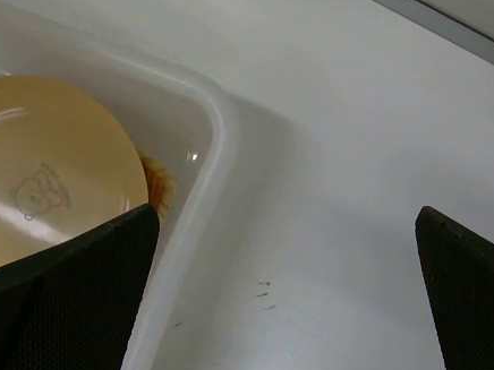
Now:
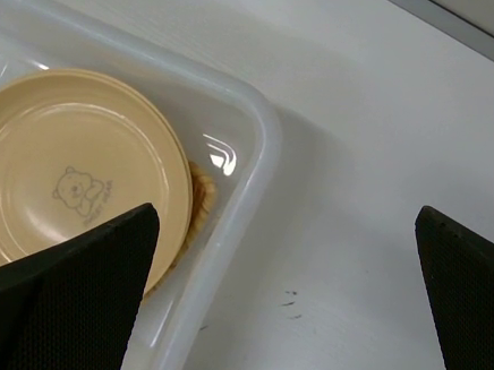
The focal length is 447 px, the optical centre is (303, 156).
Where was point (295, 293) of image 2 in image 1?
[268, 284]
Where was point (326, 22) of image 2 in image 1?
[286, 10]
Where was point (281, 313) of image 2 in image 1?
[255, 305]
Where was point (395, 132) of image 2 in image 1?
[360, 118]
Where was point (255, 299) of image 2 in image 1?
[228, 292]
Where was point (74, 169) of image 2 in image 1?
[33, 171]
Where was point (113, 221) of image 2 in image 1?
on the gripper
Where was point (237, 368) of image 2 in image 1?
[214, 362]
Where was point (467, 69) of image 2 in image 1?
[428, 52]
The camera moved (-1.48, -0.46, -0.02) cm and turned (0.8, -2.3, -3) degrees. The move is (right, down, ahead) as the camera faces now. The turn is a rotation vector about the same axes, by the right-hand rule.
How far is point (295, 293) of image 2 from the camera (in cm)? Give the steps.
Match in image 1: (268, 284)
Lens distortion: small
Corrected for the turn = (268, 284) rotated by (-0.8, 2.3, 3) degrees = (279, 289)
Disparity in x = 279 - 295 = -16 px
Pixels from centre = 279 - 303 = -24 px
Depth = (focal length * move right - pixels from centre * move ahead) / disparity = (447 * (-1.48) - (-24) * (-0.02)) / (-16) = (-661.56 - 0.48) / (-16) = -662.04 / (-16) = 41.4 cm
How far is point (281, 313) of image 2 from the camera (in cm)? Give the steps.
Match in image 1: (255, 305)
Lens distortion: small
Corrected for the turn = (255, 305) rotated by (-0.8, 2.3, 3) degrees = (265, 309)
Disparity in x = 265 - 281 = -16 px
Pixels from centre = 265 - 303 = -38 px
Depth = (focal length * move right - pixels from centre * move ahead) / disparity = (447 * (-1.48) - (-38) * (-0.02)) / (-16) = (-661.56 - 0.76) / (-16) = -662.32 / (-16) = 41.4 cm
